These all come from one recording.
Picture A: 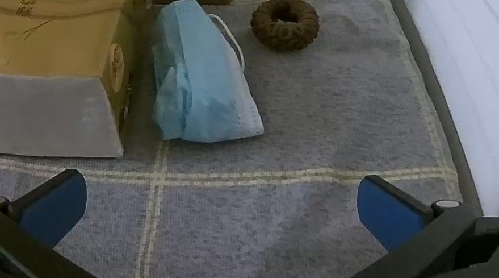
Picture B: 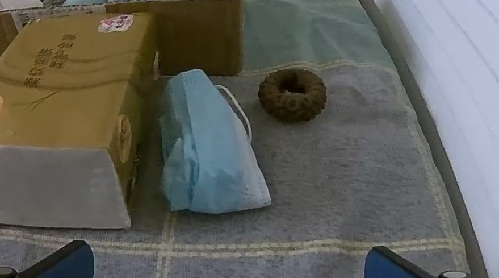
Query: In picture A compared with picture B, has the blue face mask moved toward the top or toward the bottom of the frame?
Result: toward the top
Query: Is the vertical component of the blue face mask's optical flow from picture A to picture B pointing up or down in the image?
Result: down
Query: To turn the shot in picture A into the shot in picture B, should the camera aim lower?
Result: no
